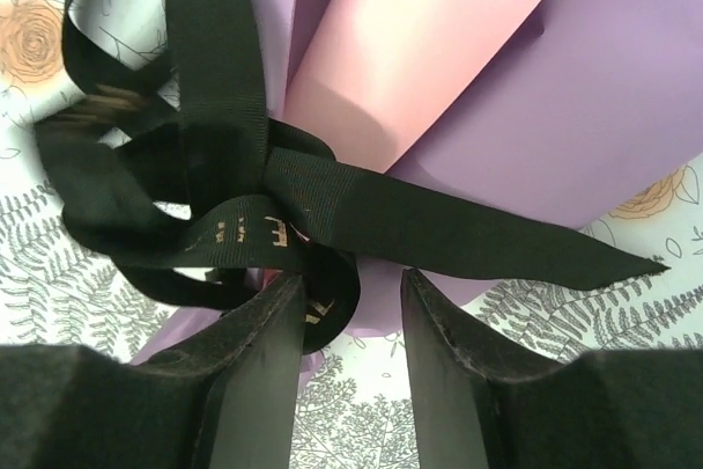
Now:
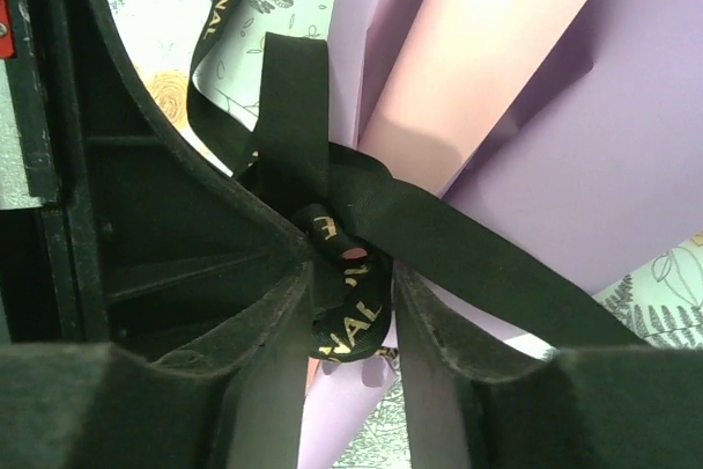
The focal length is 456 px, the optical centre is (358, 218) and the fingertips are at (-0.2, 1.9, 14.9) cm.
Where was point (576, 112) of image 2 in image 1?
[525, 80]
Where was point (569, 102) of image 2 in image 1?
[520, 68]
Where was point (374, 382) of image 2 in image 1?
[306, 366]
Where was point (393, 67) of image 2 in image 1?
[326, 15]
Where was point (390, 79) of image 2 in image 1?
[322, 28]
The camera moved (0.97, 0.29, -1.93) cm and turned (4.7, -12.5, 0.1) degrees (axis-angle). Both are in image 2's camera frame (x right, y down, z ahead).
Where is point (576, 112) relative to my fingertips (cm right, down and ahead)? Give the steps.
Match in image 1: (525, 80)
Lens distortion: small
Corrected for the turn = (525, 80) rotated by (-4.7, 12.5, -0.1) degrees = (644, 107)
Parallax in x = 644 - 576 = 68 px
Pixels from centre = 644 - 358 = 286 px
Depth = (focal length · move right - pixels from centre · move ahead) / parallax = (456 · 0.97 - 286 · (-1.93)) / 68 = (442.32 - (-551.98)) / 68 = 994.3 / 68 = 14.6 cm
Right of the camera = (x - centre x) · depth / focal length = (576 - 358) · 14.6 / 456 = 7.0 cm
Down from the camera = (y - centre y) · depth / focal length = (112 - 218) · 14.6 / 456 = -3.4 cm
From the fingertips = (right, down, depth) - fingertips = (7.0, -3.4, 14.6) - (-0.2, 1.9, 14.9) = (7.2, -5.3, -0.3) cm
Would closing now pinch that exact spot? no
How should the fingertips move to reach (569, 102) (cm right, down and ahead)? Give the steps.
Match in image 1: (520, 68)
Lens distortion: small
Corrected for the turn = (520, 68) rotated by (-4.7, 12.5, -0.1) degrees = (637, 94)
Parallax in x = 637 - 569 = 68 px
Pixels from centre = 637 - 358 = 279 px
Depth = (focal length · move right - pixels from centre · move ahead) / parallax = (456 · 0.97 - 279 · (-1.93)) / 68 = (442.32 - (-538.47)) / 68 = 980.79 / 68 = 14.4 cm
Right of the camera = (x - centre x) · depth / focal length = (569 - 358) · 14.4 / 456 = 6.7 cm
Down from the camera = (y - centre y) · depth / focal length = (102 - 218) · 14.4 / 456 = -3.7 cm
From the fingertips = (right, down, depth) - fingertips = (6.7, -3.7, 14.4) - (-0.2, 1.9, 14.9) = (6.9, -5.6, -0.5) cm
Would closing now pinch that exact spot? no
